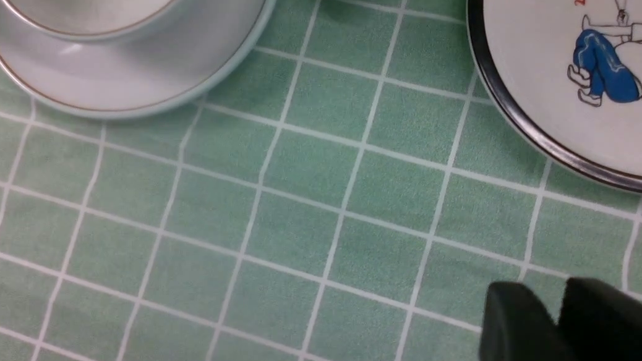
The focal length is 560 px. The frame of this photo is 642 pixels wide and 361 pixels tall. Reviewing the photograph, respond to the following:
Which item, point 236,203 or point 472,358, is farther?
point 236,203

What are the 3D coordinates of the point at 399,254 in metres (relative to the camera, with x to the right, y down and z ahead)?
(0.042, 0.040, 0.299)

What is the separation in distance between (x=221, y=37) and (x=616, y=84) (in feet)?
0.70

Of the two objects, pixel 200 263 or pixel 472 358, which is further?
pixel 200 263

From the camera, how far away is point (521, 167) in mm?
295

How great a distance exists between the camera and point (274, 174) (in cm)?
31.4

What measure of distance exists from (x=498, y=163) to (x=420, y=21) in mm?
91

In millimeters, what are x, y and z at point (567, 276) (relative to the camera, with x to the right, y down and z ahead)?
(126, 49, 285)

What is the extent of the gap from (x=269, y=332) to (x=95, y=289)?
0.10 meters

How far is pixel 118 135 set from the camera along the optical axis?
330 millimetres

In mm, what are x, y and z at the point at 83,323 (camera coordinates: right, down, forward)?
(-133, 80, 321)

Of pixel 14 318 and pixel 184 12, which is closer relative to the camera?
pixel 184 12

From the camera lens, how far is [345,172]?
1.012 feet

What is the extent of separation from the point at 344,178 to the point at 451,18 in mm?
108

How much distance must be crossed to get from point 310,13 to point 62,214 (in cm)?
18.4

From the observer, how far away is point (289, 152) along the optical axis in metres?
0.31

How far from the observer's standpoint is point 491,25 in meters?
0.29

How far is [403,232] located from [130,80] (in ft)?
0.57

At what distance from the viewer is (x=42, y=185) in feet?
1.10

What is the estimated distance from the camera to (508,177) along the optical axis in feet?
0.97

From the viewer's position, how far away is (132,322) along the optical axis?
0.32 metres
